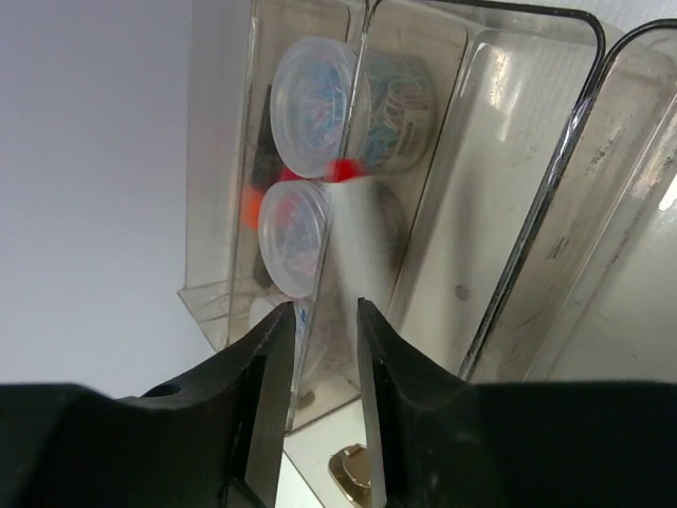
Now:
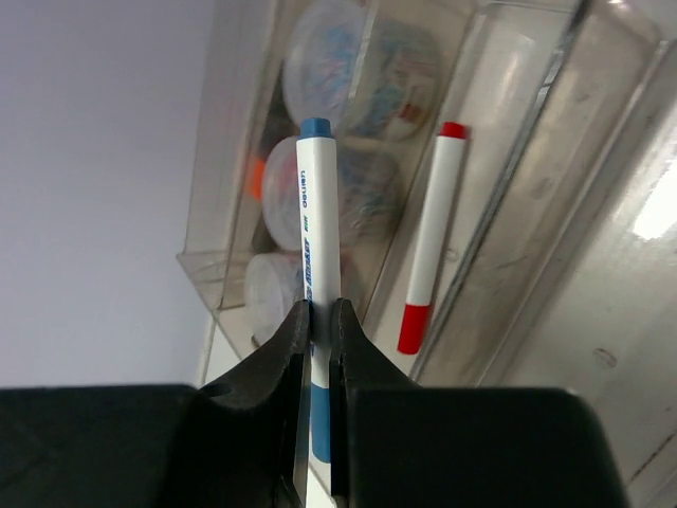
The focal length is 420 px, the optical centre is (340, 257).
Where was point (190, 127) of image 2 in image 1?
[179, 155]
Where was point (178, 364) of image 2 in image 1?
hidden
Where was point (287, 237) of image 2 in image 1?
[289, 282]
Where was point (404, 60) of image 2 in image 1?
[397, 97]
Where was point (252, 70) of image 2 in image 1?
[237, 96]
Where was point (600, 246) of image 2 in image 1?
[622, 290]
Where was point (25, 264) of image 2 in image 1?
[25, 310]
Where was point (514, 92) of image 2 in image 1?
[518, 123]
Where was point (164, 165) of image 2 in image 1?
[156, 197]
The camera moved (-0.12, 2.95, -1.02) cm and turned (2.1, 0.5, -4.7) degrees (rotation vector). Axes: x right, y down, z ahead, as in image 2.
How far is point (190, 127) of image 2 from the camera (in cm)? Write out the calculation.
Match in image 1: (179, 155)
Lens distortion: small
Corrected for the turn = (179, 155) rotated by (-2.1, -0.5, 4.7) degrees = (184, 158)
Shift in y = 158 - 127 = 31 px
Pixels from centre = 158 - 257 = -99 px
Depth = (focal length * move down - pixels from centre * move ahead) / shift = (420 * 2.95 - (-99) * (-1.02)) / 31 = (1239 - 100.98) / 31 = 1138.02 / 31 = 36.7 cm
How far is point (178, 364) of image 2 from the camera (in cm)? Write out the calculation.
Match in image 1: hidden, so can't triangulate
Estimated depth ≈ 52.1 cm
